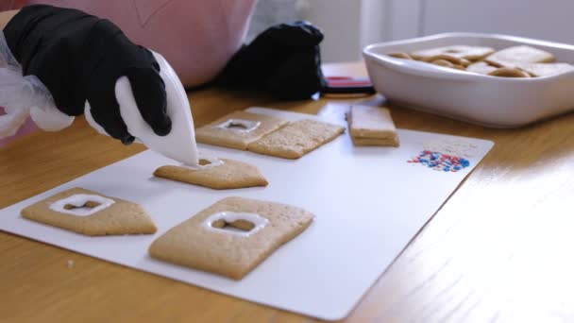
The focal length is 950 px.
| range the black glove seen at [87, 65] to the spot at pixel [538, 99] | 474 mm. |
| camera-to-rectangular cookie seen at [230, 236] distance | 713 mm. |
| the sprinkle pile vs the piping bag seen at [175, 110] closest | The piping bag. |
